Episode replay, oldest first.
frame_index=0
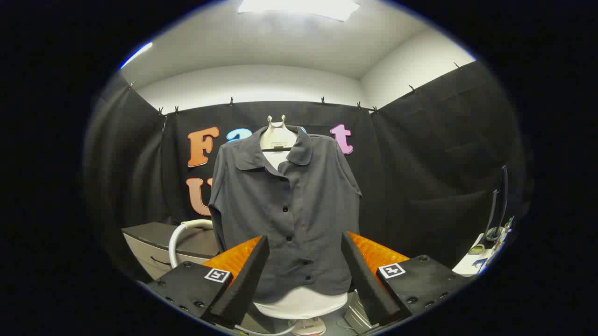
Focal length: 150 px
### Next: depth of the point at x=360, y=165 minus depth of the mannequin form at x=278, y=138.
From the camera, the point at x=360, y=165 is more distant than the mannequin form at x=278, y=138 by 73.1 centimetres.

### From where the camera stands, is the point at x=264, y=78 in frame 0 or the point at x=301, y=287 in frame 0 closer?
For the point at x=264, y=78 in frame 0 versus the point at x=301, y=287 in frame 0, closer to the camera is the point at x=301, y=287 in frame 0.

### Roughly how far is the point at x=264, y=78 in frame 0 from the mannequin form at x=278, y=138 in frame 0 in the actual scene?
The segment joining the point at x=264, y=78 in frame 0 and the mannequin form at x=278, y=138 in frame 0 has a length of 149.5 centimetres.

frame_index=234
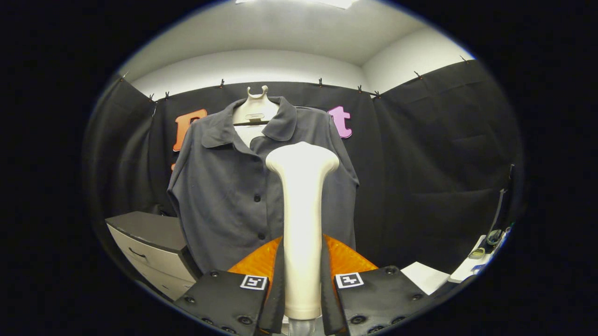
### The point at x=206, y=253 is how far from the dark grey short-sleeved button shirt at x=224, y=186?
As the crow flies, the dark grey short-sleeved button shirt at x=224, y=186 to the point at x=206, y=253 is 19.4 centimetres.

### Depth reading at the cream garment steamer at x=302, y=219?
The camera's distance to the cream garment steamer at x=302, y=219 comes out to 12.6 centimetres.

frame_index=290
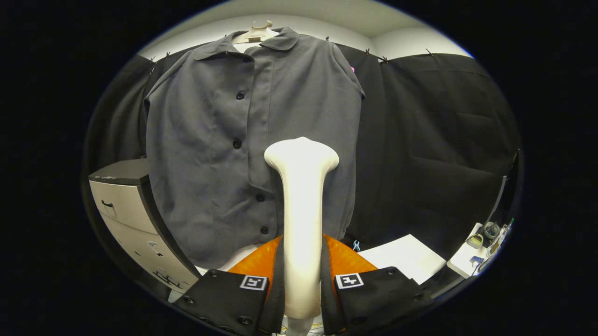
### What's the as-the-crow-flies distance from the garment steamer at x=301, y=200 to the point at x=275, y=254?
The estimated distance from the point at x=275, y=254 to the garment steamer at x=301, y=200 is 5.9 centimetres.

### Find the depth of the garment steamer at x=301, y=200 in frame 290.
The depth of the garment steamer at x=301, y=200 in frame 290 is 13.8 centimetres.

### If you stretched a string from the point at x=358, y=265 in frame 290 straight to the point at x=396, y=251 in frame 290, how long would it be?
A straight line from the point at x=358, y=265 in frame 290 to the point at x=396, y=251 in frame 290 would be 74.3 centimetres long.

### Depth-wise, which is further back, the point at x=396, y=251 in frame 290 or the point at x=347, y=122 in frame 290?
Of the point at x=396, y=251 in frame 290 and the point at x=347, y=122 in frame 290, the one with the larger depth is the point at x=396, y=251 in frame 290.

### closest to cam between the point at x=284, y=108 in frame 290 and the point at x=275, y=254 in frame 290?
Depth-wise, of the point at x=284, y=108 in frame 290 and the point at x=275, y=254 in frame 290, the nearer is the point at x=275, y=254 in frame 290.

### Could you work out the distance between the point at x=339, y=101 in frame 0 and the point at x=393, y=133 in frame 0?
Straight-line distance, the point at x=339, y=101 in frame 0 to the point at x=393, y=133 in frame 0: 78.9 centimetres.

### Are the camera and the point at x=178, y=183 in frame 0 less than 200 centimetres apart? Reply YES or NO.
YES

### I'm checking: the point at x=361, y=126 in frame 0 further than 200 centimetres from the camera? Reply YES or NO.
NO

